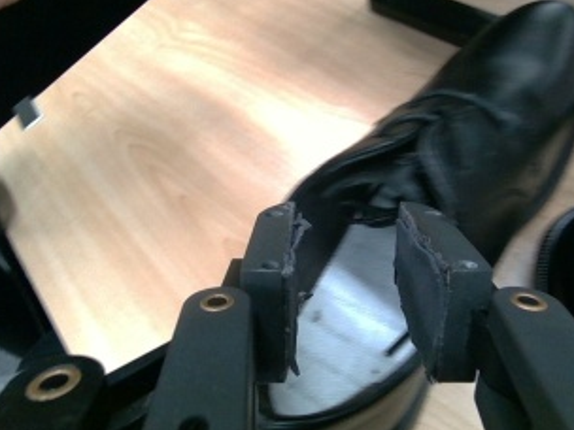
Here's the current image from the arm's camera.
When pixel (212, 40) and pixel (382, 172) are compared by distance to the camera, the closer is pixel (382, 172).
When pixel (197, 16) and pixel (193, 330) are compared by distance to the camera, the closer is pixel (193, 330).
When pixel (301, 91) and pixel (31, 148) are compared by distance to the camera, the closer is pixel (301, 91).
From where the picture was taken, pixel (265, 281) is about 0.074 m away.
